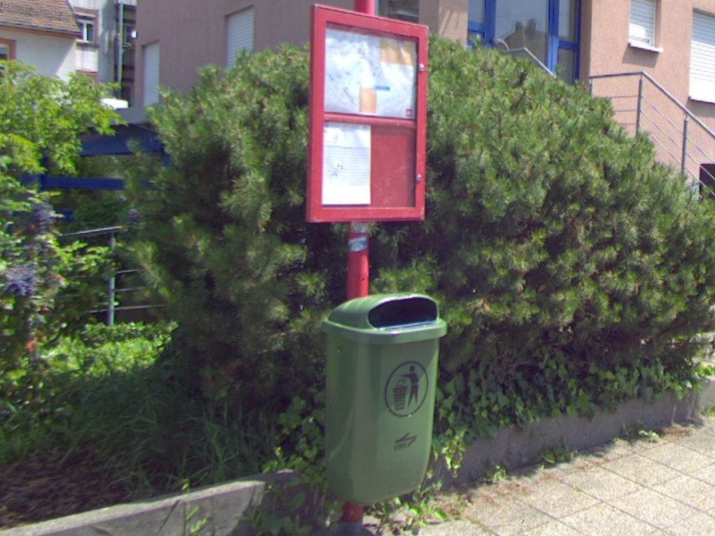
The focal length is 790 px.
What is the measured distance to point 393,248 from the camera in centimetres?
337

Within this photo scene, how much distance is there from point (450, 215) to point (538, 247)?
47cm

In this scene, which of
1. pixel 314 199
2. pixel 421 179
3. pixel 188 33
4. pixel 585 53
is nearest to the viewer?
pixel 314 199

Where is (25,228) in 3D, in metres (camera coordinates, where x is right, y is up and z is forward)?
(-1.62, 0.20, 4.20)

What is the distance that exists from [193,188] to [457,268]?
1138mm

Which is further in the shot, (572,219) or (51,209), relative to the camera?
(51,209)

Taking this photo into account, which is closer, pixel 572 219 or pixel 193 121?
pixel 193 121

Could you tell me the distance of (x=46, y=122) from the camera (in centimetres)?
695

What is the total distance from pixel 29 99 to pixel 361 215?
4559 millimetres

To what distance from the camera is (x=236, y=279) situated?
3.17 meters

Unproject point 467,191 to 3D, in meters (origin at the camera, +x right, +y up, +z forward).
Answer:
(0.47, 0.31, 3.35)

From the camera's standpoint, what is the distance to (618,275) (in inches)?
148

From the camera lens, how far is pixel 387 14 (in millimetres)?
2928

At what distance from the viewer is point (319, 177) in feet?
9.43

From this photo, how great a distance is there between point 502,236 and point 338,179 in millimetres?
1233

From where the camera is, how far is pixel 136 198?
11.2 ft

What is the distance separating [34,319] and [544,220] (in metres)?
2.46

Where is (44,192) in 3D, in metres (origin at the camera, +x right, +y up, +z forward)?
(-1.54, 0.37, 4.22)

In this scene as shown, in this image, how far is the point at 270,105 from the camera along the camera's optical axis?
3257 mm

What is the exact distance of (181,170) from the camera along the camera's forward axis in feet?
11.1

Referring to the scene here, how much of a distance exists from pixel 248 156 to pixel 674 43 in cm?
928

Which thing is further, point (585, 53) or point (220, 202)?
point (585, 53)

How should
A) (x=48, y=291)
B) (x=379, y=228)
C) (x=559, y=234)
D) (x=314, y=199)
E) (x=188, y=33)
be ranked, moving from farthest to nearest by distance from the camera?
1. (x=188, y=33)
2. (x=48, y=291)
3. (x=559, y=234)
4. (x=379, y=228)
5. (x=314, y=199)
